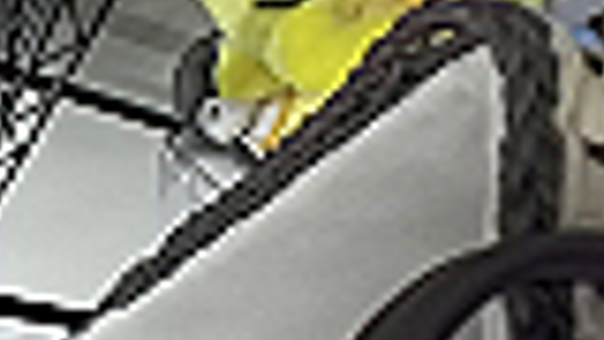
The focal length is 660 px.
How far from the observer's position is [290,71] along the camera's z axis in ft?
1.676

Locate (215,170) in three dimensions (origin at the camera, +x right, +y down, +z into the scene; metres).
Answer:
(-0.093, 0.000, 0.698)

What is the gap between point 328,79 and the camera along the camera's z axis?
491 mm

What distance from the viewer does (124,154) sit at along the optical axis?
1.166m

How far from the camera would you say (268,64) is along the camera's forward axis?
1.757 ft

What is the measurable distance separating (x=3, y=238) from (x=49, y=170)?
11.67 inches

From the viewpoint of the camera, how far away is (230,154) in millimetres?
711

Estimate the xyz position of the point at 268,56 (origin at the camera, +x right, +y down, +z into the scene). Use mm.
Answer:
(-28, -89, 530)

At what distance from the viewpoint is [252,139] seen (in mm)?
673

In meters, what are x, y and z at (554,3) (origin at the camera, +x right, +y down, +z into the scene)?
(0.180, -0.120, 0.533)

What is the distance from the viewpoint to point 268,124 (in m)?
0.661

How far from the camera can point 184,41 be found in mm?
948

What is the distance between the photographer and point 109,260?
4.873ft
